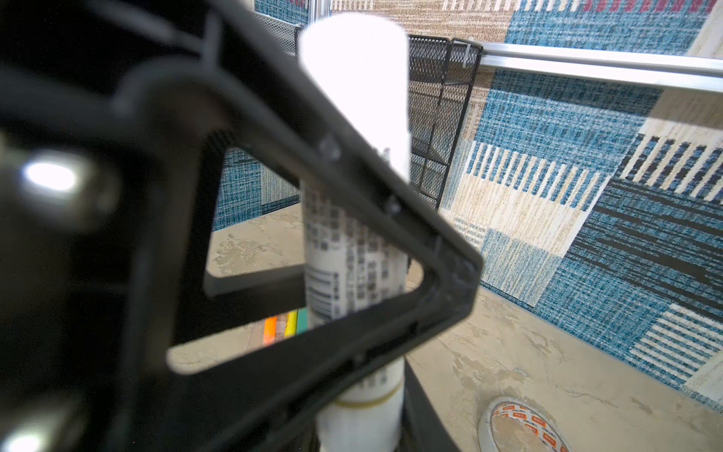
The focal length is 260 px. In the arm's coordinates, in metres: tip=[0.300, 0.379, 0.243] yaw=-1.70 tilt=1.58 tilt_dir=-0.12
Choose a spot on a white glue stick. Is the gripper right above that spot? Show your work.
White glue stick: pixel (352, 48)
Where the gripper would land: (354, 368)
Error right in the picture ≈ -0.013 m
Error up in the picture ≈ -0.006 m (measured parallel to the ground, though from here the point appears above the landing spot)
Picture right, in the arm's axes = (cos(yaw), sin(yaw)) = (cos(-1.70), sin(-1.70)) = (-0.129, -0.992)
Picture up, in the arm's axes = (-sin(yaw), cos(yaw)) = (0.992, -0.129)
Move = error right × picture right + error up × picture up = -0.013 × (-0.129, -0.992) + (-0.006) × (0.992, -0.129) = (-0.004, 0.014) m
New position = tip + move = (0.300, 0.379) + (-0.004, 0.014) = (0.296, 0.393) m
Distance to move = √((-0.004)² + 0.014²) = 0.015 m
Lined up (within 0.02 m)? 0.015 < 0.02, so yes
